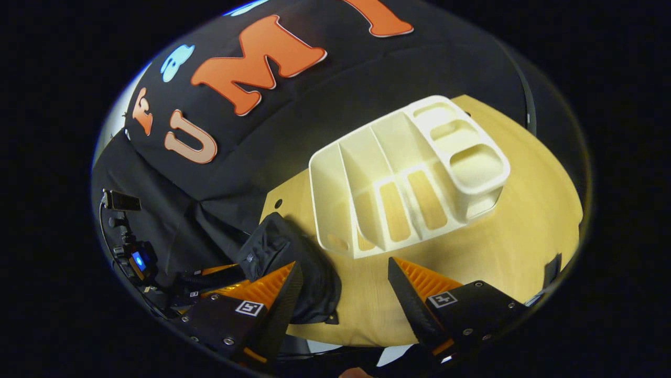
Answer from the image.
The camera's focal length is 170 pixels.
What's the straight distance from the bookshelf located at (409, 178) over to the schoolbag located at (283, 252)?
Around 0.39 m
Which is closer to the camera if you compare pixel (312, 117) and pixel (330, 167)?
Pixel (330, 167)
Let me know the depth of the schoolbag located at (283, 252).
Around 0.40 m
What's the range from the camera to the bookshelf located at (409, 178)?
Around 0.40 m
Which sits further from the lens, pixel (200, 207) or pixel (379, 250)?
Pixel (200, 207)
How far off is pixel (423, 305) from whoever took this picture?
Around 0.06 m
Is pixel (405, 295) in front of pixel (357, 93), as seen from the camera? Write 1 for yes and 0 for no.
1
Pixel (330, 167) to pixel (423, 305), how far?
Around 0.38 m
